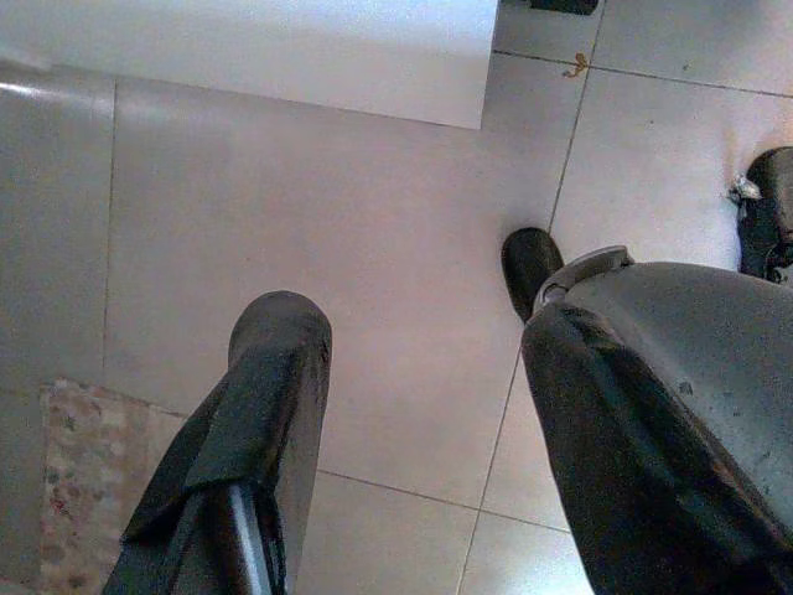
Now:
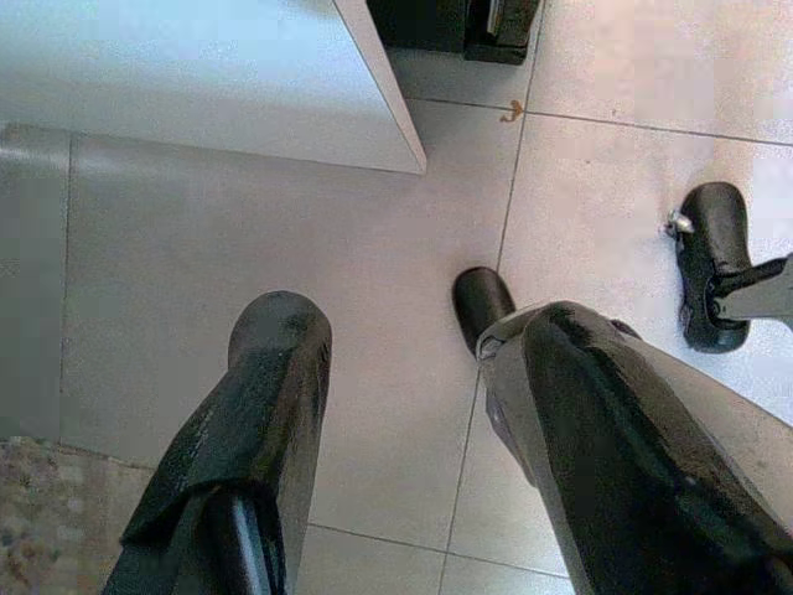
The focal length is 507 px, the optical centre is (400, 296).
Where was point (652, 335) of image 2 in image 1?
hidden
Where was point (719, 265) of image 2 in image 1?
[785, 234]
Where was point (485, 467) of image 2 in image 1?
[523, 429]
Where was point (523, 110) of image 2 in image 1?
[587, 65]
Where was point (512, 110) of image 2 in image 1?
[576, 65]
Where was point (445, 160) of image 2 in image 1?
[501, 115]
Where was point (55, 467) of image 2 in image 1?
[98, 412]
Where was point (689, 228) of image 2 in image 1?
[756, 195]
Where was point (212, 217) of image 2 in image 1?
[258, 168]
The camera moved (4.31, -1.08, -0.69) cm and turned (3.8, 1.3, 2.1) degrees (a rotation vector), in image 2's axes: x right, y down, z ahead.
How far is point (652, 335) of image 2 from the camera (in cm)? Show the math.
Same point in image 1: hidden, so can't triangulate
Estimated depth ≈ 61.2 cm
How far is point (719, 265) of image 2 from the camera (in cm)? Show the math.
Same point in image 1: (785, 234)
Lens distortion: small
Corrected for the turn = (785, 234) rotated by (-3.8, -1.3, -2.1) degrees = (763, 255)
Parallax in x = 763 - 719 = 44 px
Pixels from centre = 763 - 400 = 363 px
Depth = (focal length * move right - pixels from centre * move ahead) / parallax = (507 * 4.31 - 363 * (-0.69)) / 44 = (2185.17 - (-250.47)) / 44 = 2435.64 / 44 = 55.4 cm
